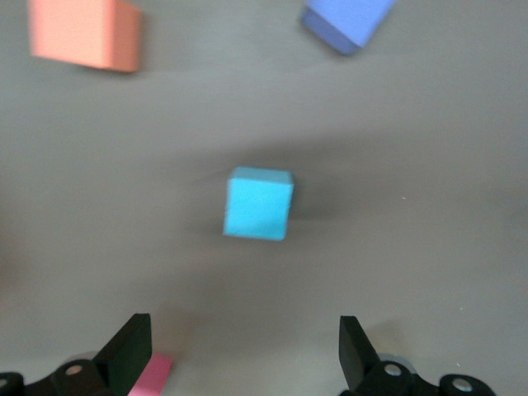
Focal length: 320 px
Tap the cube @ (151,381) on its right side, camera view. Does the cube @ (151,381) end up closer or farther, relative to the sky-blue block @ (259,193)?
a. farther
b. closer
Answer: a
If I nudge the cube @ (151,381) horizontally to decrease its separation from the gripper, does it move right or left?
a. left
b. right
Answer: b
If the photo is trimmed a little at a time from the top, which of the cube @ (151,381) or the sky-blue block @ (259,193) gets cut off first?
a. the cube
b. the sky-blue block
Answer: b
